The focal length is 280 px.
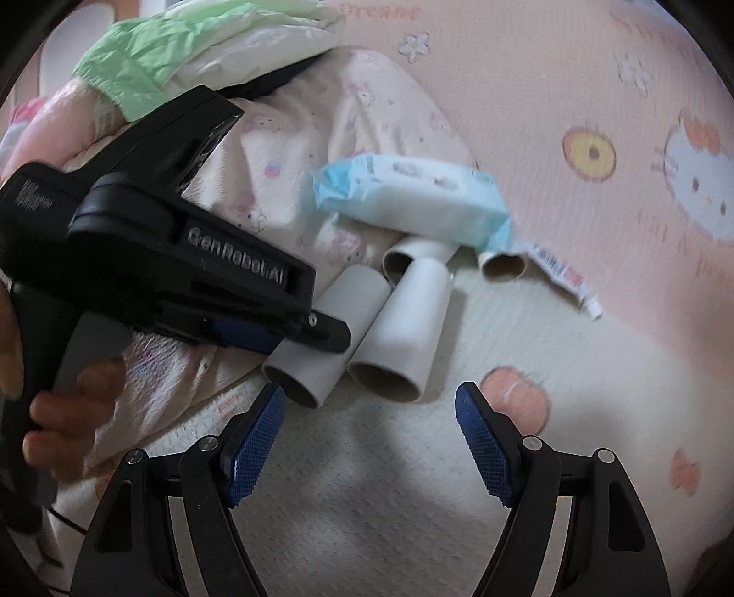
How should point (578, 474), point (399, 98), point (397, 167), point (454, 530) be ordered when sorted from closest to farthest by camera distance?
point (578, 474) → point (454, 530) → point (397, 167) → point (399, 98)

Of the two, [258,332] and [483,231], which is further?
[483,231]

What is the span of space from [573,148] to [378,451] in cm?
35.5

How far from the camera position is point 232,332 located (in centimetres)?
15.9

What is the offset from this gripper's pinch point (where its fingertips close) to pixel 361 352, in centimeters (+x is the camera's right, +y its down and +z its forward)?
(-0.4, -1.0, 3.7)

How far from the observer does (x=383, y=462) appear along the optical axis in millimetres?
144

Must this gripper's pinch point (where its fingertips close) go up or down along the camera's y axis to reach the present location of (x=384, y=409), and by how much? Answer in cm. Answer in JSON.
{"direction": "down", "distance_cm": 2.8}

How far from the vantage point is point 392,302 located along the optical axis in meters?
0.188

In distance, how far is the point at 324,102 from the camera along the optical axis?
0.830 feet

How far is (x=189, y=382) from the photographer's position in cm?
16.4

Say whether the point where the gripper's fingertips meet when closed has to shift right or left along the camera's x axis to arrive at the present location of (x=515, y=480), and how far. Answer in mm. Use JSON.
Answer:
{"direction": "right", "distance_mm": 40}

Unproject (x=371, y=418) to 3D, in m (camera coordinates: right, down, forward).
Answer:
(0.003, 0.069, 0.165)

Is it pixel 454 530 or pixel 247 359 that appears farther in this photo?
pixel 247 359

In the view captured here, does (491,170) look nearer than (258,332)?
No

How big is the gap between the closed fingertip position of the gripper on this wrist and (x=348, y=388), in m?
0.057

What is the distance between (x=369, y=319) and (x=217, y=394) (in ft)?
0.414

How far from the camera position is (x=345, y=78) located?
25.9 cm

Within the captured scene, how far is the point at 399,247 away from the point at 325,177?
0.085 meters

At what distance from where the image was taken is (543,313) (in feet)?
0.701

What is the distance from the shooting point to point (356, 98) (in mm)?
260

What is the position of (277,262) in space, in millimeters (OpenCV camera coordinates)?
(-31, -16, 94)

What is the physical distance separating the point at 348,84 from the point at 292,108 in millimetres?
81

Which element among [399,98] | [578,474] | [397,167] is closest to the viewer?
[578,474]

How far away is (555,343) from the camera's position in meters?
0.191

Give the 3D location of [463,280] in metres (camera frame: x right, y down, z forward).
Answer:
(0.091, -0.025, 0.253)

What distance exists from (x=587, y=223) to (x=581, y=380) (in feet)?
0.594

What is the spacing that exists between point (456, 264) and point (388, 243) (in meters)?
0.077
